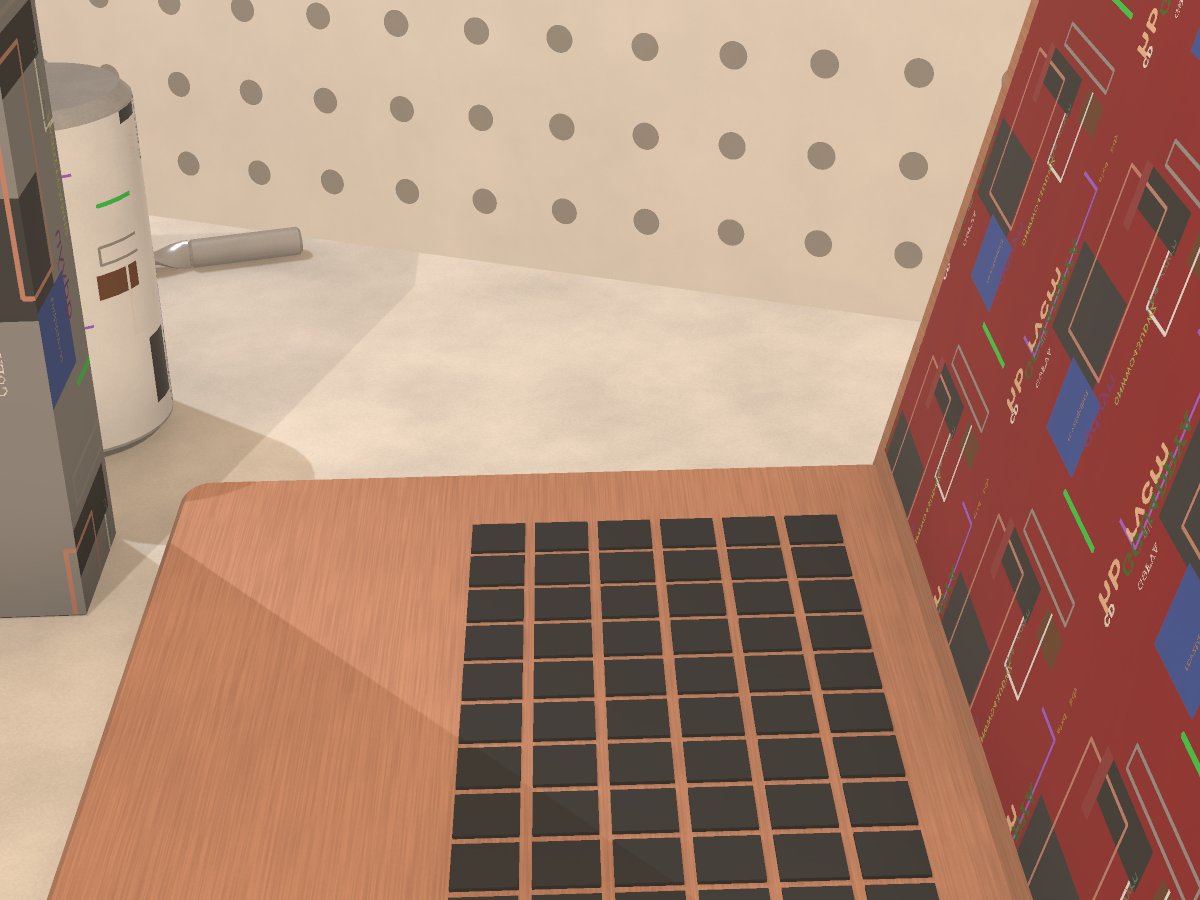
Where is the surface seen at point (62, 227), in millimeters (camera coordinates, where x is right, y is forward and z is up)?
(-155, 567, 64)

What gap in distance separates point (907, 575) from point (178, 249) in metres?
0.380

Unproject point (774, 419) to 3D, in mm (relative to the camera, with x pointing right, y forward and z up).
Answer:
(61, 687, 11)

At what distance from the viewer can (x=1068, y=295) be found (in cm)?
48.5

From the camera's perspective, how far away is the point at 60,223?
22.22 inches

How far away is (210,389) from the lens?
0.716 meters

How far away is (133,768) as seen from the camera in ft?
1.622

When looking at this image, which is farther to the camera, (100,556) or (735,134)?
(735,134)

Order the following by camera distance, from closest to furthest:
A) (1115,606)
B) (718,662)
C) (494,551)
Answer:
(1115,606) → (718,662) → (494,551)

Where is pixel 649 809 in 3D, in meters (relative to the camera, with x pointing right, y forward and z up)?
(0.012, 0.474, -0.087)

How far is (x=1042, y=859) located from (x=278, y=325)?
0.426 meters

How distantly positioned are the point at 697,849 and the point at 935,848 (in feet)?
0.183

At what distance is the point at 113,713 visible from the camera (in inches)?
20.32

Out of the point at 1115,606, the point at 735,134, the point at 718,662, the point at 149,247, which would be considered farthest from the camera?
the point at 735,134

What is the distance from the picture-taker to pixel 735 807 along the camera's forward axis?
1.557ft

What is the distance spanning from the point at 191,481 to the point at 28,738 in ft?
0.475

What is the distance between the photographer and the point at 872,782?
0.482 metres

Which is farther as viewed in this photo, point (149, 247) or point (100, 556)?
point (149, 247)

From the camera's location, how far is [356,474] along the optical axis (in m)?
0.656

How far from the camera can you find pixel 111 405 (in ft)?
2.166

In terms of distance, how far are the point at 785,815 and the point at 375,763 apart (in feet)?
0.341
